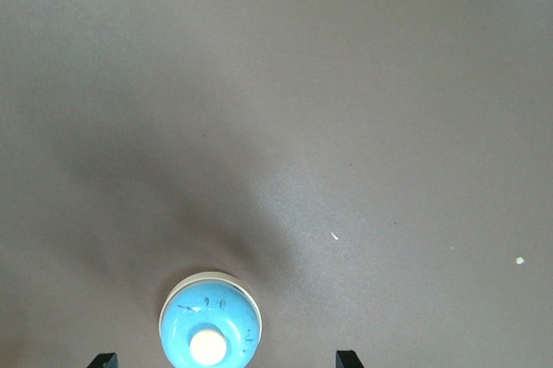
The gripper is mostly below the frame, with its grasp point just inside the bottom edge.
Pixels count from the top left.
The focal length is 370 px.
Should the TCP slide left or right to align with the bell at pixel (210, 327)?
A. right
B. left
Answer:
B
Robot, how far forward along the gripper's pointing direction is the bell at pixel (210, 327) from your fingertips?
A. 10 mm
B. 5 mm
C. 37 mm
D. 19 mm
Answer:
C
